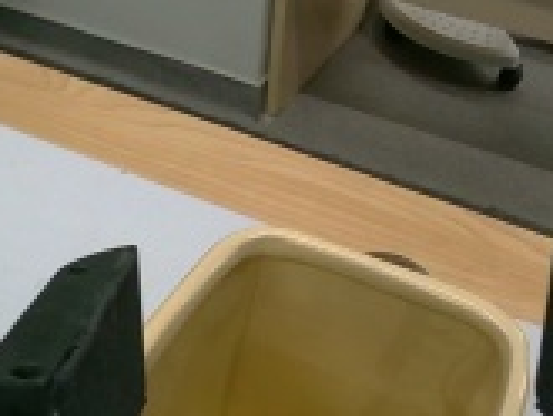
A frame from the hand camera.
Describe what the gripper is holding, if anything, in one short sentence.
The gripper doesn't appear to be holding anything; its dark fingers are spread on either side of the cream container.
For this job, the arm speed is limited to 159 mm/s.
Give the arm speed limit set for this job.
159 mm/s
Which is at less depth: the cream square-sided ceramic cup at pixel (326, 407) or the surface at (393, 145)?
The cream square-sided ceramic cup at pixel (326, 407)
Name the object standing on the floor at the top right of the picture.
part of a wheeled chair base
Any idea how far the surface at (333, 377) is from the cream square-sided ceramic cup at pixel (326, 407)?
About 1.2 cm
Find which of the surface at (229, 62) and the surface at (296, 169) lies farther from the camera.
The surface at (229, 62)
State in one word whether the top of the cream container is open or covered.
Open
